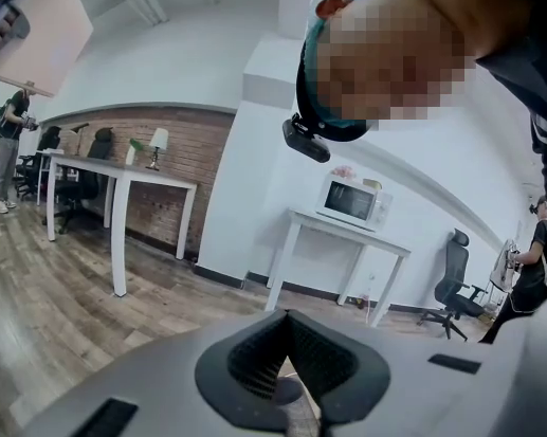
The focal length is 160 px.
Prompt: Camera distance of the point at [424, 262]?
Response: 1.36 m

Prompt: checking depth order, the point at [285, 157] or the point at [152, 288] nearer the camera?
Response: the point at [152, 288]

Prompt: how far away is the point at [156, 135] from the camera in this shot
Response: 1.23 m

